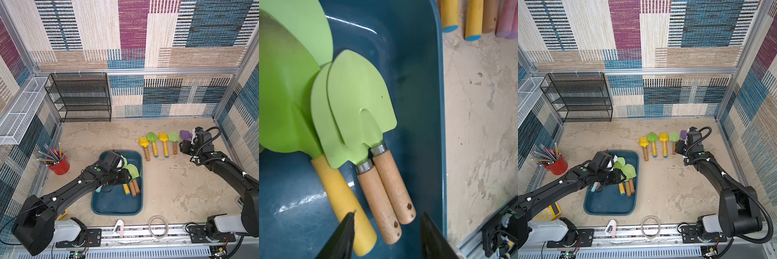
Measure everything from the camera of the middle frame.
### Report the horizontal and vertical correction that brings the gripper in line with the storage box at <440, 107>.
50 mm right and 39 mm up

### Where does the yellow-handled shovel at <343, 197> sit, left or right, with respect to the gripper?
left

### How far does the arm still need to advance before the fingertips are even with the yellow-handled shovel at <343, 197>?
33 mm

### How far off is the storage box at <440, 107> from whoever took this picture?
142 mm

